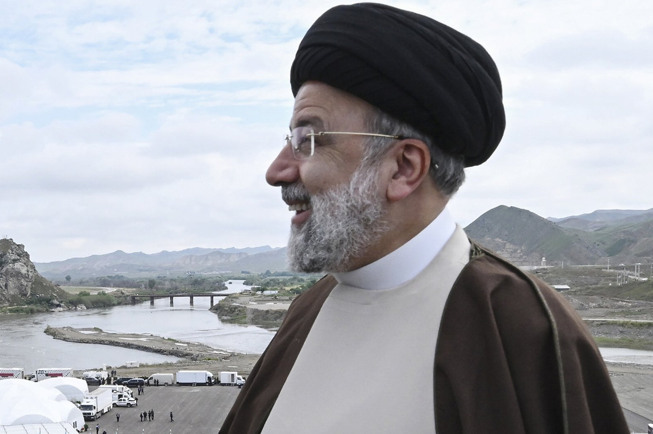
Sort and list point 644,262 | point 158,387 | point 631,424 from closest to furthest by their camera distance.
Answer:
point 631,424 → point 158,387 → point 644,262

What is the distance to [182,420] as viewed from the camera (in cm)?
1525

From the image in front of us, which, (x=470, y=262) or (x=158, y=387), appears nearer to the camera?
(x=470, y=262)

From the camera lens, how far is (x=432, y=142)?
1.07 meters

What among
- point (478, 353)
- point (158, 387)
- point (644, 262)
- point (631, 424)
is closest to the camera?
point (478, 353)

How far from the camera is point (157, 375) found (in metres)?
20.0

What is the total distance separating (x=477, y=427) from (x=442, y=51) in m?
0.65

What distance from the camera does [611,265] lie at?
70.3 metres

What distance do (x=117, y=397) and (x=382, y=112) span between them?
59.2 ft

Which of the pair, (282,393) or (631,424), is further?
(631,424)

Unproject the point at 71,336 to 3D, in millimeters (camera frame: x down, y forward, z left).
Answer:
(6794, 33049, 14541)

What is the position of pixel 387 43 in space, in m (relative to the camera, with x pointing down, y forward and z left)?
(-0.32, 1.07, -0.11)

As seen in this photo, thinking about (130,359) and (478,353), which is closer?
(478,353)

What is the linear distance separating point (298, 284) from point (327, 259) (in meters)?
73.1

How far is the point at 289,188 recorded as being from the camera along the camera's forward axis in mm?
1155

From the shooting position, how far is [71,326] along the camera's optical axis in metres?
39.4

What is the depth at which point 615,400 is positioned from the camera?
2.84 feet

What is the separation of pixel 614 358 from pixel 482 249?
26133 millimetres

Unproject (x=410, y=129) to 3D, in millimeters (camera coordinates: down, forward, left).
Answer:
(-161, 1071, -156)

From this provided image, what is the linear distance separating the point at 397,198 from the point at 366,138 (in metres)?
0.12

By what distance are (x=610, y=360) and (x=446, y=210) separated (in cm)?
2543

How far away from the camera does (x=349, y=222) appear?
107cm

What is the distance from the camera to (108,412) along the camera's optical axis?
16.4m
